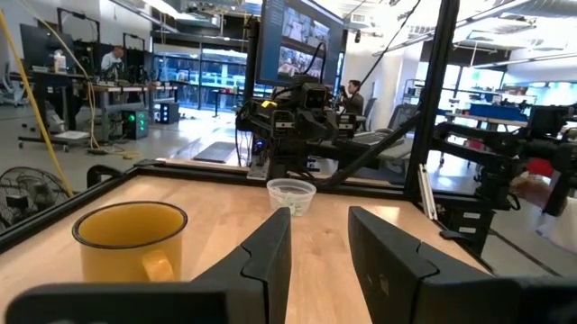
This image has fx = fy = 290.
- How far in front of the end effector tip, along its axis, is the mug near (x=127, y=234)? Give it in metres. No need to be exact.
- approx. 0.22 m
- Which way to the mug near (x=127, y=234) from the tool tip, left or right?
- left
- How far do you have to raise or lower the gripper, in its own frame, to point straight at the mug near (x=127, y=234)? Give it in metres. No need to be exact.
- 0.15 m down
